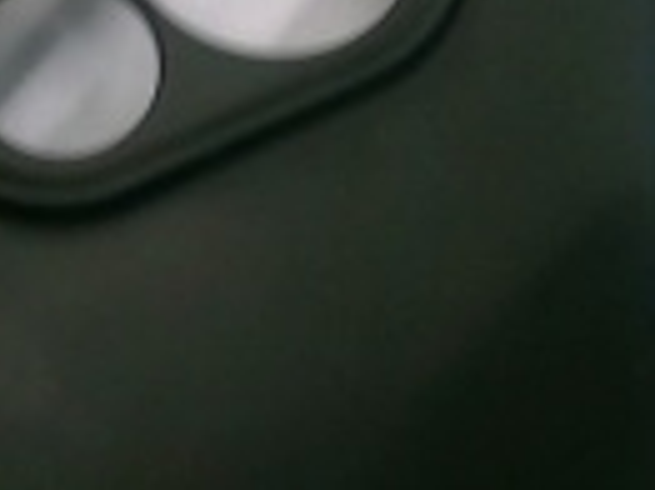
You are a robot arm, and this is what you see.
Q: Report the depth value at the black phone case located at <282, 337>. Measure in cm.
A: 9.5
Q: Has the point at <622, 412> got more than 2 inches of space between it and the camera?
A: Yep
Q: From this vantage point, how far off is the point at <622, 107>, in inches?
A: 4.2
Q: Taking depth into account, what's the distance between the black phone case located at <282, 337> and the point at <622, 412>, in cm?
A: 3.0
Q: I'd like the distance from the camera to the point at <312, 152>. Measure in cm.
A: 10.0
